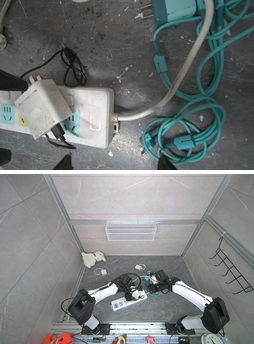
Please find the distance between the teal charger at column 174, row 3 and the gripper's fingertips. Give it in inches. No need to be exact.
6
